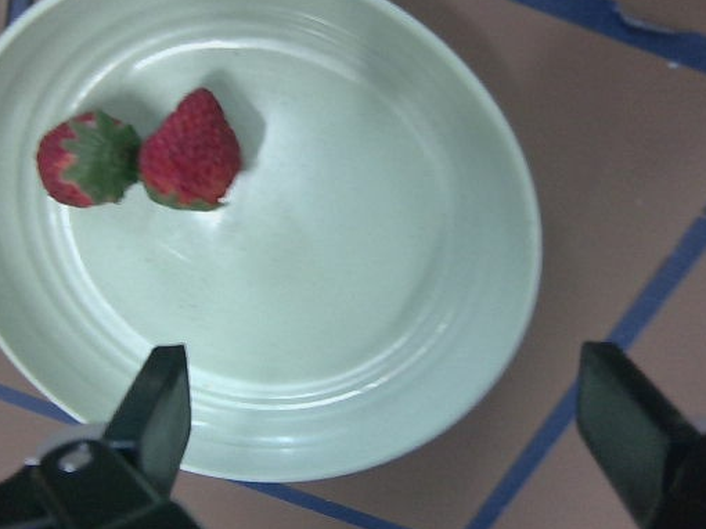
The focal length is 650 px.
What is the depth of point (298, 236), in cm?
23.0
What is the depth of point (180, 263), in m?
0.242
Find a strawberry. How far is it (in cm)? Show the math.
Location: (190, 159)
Edge pixels: (157, 201), (228, 122)
Size in pixels = sqrt((228 - 157)**2 + (201 - 122)**2) = 106 px
True size ~ 3.3 cm
Depth = focal length * true size / size in pixels = 650 * 3.3 / 106 = 20.2 cm
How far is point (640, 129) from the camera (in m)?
0.201
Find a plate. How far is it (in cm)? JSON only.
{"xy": [346, 305], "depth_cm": 23.9}
